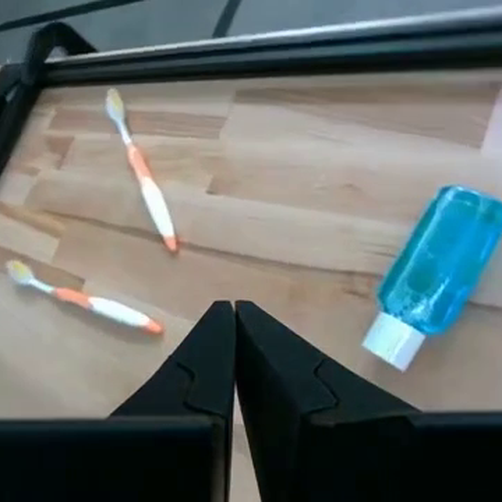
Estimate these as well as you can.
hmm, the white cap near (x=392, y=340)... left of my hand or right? right
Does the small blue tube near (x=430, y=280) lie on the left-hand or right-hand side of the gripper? right
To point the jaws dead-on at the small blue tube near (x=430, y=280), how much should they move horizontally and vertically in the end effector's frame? right 94 mm, then down 30 mm
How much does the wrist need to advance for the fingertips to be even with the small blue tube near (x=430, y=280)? around 89 mm
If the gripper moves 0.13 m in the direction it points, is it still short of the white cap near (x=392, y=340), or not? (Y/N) N
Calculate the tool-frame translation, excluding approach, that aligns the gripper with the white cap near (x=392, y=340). right 78 mm, then down 56 mm
